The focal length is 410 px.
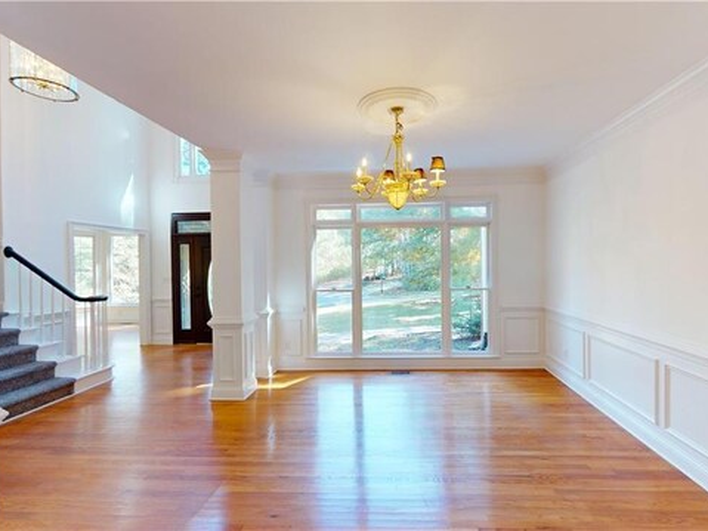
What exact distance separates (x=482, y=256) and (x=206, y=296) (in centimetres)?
512

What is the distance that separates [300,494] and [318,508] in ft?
0.61

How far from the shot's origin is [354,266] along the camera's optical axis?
5.60 metres

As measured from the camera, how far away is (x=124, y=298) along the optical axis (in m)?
9.92

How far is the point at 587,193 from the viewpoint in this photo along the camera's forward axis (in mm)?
3973

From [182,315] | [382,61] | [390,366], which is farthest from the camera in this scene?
[182,315]

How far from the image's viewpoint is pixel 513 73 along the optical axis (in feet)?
8.00

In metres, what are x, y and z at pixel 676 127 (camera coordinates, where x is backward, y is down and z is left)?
(-2.63, -0.93, -2.18)

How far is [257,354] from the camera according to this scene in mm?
5192

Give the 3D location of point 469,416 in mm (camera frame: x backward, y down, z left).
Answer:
(-3699, 1374, -1061)

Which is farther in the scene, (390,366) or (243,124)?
(390,366)

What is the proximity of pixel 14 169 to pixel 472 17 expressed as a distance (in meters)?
5.74

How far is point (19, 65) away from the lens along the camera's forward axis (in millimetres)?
4532

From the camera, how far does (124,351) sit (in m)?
7.23

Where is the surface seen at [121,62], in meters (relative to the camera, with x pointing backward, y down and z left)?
(-2.40, -1.12, 1.27)

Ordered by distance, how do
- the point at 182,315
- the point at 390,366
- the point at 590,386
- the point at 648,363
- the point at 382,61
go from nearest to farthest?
the point at 382,61 → the point at 648,363 → the point at 590,386 → the point at 390,366 → the point at 182,315

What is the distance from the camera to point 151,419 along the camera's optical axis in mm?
3945

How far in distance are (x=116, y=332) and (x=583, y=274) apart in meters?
8.90

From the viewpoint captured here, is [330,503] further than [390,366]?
No

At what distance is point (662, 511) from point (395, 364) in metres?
3.48

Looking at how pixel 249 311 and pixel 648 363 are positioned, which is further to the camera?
pixel 249 311

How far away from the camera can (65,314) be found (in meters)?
5.32

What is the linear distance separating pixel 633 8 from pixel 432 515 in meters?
2.74
